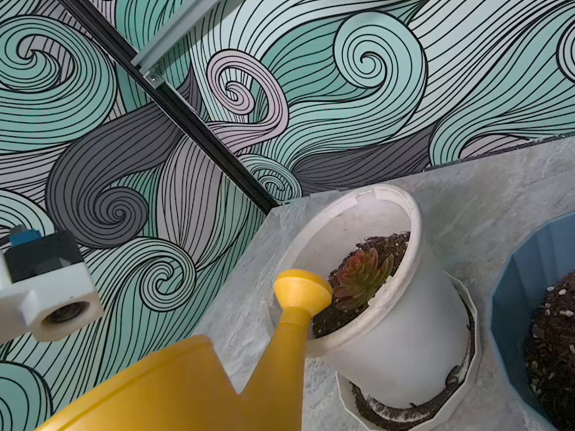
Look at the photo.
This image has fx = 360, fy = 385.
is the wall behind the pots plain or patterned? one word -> Patterned
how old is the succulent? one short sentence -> I can't tell the succulent's age from the photo.
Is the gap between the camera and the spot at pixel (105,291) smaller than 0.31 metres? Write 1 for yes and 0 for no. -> 0
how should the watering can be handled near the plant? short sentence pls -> Tilt it slowly and pour gently onto the soil so the plant isn't knocked or flooded.
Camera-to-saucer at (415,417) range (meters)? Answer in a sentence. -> From the viewpoint of this photo, the saucer at (415,417) is 0.326 metres away.
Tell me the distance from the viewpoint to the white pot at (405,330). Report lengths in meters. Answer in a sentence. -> The white pot at (405,330) sits 0.270 metres from the camera.
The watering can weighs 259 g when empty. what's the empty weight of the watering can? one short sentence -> The watering can weighs 259 g when empty.
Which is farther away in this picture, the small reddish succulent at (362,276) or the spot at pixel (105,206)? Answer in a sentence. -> Between the small reddish succulent at (362,276) and the spot at pixel (105,206), the object deeper in the scene is the spot at pixel (105,206).
